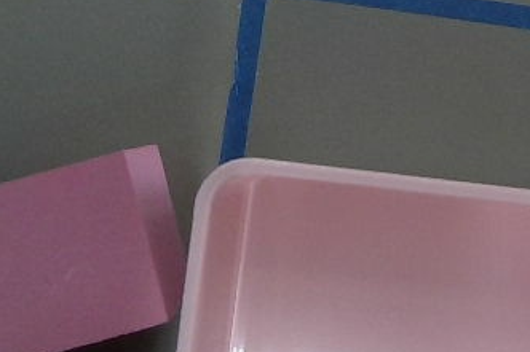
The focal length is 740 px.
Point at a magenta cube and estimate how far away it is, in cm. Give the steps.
Position in the image: (71, 247)
Opposite edges: (52, 171), (98, 342)
Size in pixels = √((98 - 52)² + (342 - 171)²) = 177 px
Real size ≈ 6.0 cm
Distance = focal length · real size / size in pixels = 740 · 6.0 / 177 = 25.1 cm
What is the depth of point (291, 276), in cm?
30.7
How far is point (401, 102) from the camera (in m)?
0.312
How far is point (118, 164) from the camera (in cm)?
24.8
